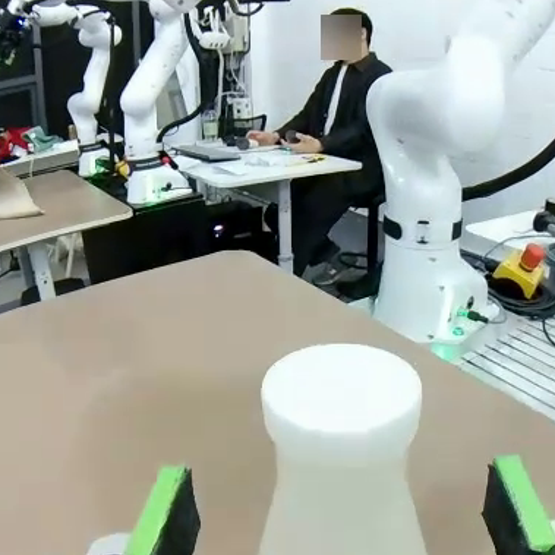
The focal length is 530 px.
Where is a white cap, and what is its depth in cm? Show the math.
Location: (341, 404)
Edges: (262, 404), (421, 404)
Apparent size = 421 - 262 = 159 px
Real size ≈ 4.8 cm
Distance from the camera = focal length × real size / apparent size = 530 × 4.8 / 159 = 16.0 cm
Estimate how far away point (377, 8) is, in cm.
310.2
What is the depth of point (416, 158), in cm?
70.1
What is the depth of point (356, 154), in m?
2.316
